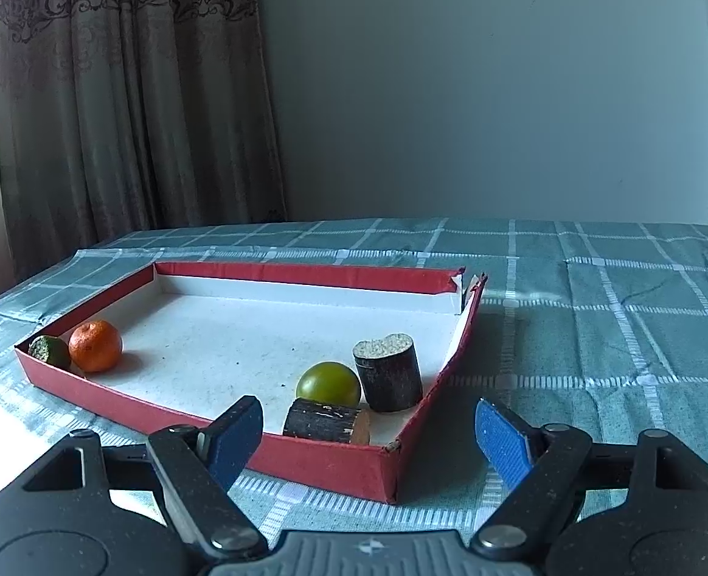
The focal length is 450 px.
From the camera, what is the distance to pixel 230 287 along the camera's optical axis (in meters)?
0.409

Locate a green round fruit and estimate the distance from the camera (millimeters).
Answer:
(328, 383), 227 millimeters

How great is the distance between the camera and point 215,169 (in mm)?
1225

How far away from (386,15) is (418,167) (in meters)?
0.422

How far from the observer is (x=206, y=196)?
119.6 centimetres

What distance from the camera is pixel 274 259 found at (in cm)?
51.0

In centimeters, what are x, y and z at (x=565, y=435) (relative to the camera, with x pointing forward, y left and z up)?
(8.5, -4.5, -3.1)

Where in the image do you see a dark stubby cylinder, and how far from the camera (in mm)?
(388, 375), 237 mm

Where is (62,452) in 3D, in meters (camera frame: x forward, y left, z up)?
(0.076, 0.061, -0.034)

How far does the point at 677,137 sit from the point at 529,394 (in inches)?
34.67

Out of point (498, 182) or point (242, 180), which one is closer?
point (498, 182)

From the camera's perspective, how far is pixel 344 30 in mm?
1110

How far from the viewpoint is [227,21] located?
115.3cm

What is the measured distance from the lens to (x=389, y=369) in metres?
0.237

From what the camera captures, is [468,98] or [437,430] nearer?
[437,430]

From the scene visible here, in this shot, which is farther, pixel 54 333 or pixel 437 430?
pixel 54 333

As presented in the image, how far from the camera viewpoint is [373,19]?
105.9 cm

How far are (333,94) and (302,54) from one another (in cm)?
16.4

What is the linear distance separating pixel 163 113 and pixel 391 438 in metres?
1.043
